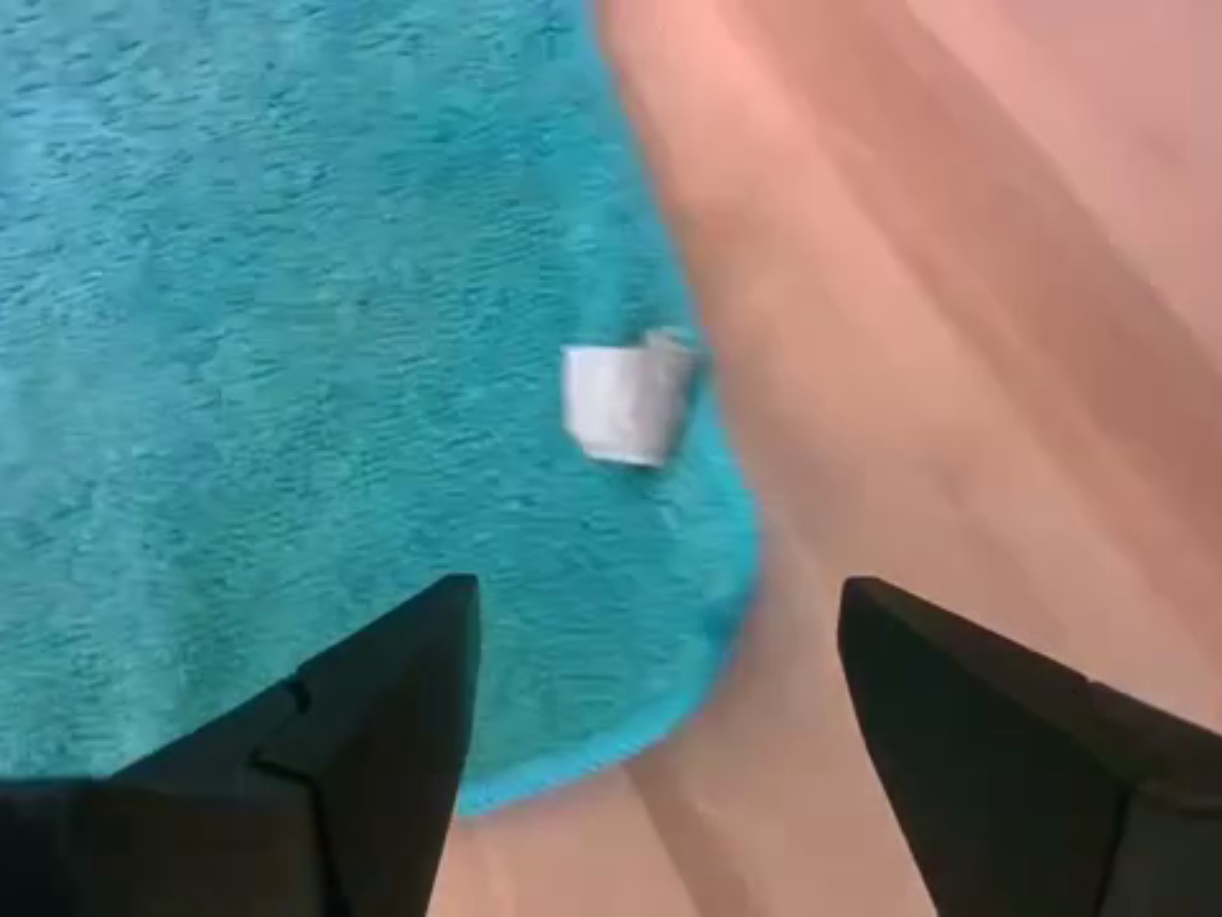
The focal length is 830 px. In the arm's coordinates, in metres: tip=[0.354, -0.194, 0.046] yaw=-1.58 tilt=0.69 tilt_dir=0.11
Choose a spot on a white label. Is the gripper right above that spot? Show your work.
White label: at (622, 403)
Spot straight below the gripper: (668, 645)
Error right in the image ~ -0.006 m
Error up in the image ~ 0.043 m
Image right, in the arm's axes = (cos(yaw), sin(yaw)) = (cos(-1.58), sin(-1.58)) = (-0.009, -1.000)
Image up, in the arm's axes = (-sin(yaw), cos(yaw)) = (1.000, -0.009)
Move = error right * image right + error up * image up = -0.006 * (-0.009, -1.000) + 0.043 * (1.000, -0.009) = (0.043, 0.006) m
Target = tip + move = (0.354, -0.194) + (0.043, 0.006) = (0.397, -0.188) m
Distance to move = sqrt(0.043**2 + 0.006**2) = 0.043 m
Lined up (within 0.02 m)? 0.043 >= 0.02, so no
